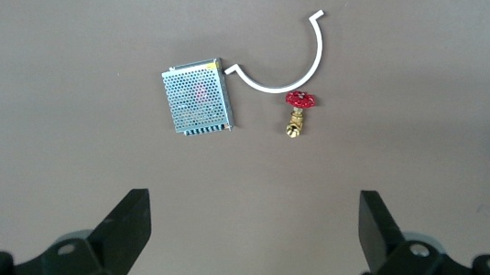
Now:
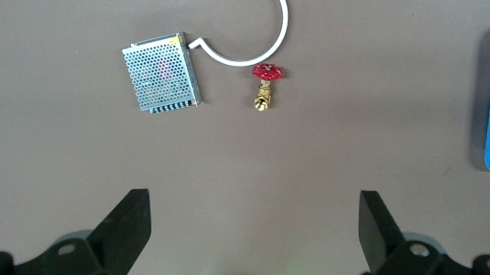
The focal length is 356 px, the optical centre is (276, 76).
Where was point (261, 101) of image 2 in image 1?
[293, 128]
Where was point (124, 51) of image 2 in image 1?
[163, 74]
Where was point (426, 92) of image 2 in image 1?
[459, 126]
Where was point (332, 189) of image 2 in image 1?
hidden
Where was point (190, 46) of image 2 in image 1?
[226, 71]
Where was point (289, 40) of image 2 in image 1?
[323, 69]
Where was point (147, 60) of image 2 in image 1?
[184, 84]
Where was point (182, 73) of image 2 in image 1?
[217, 98]
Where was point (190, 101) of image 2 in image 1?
[224, 125]
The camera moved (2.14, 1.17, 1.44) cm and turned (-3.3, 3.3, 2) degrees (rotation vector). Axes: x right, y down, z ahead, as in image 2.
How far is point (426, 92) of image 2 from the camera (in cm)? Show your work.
Same point in image 1: (459, 126)
Lens distortion: small
Without the rotation = (459, 126) rotated by (3.3, -3.3, -2) degrees = (434, 98)
Shift in x = 434 - 426 = 8 px, too small to triangulate
Estimated depth ~ 62.5 cm
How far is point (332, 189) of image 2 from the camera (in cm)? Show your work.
Same point in image 1: hidden, so can't triangulate
Estimated depth ~ 66.5 cm
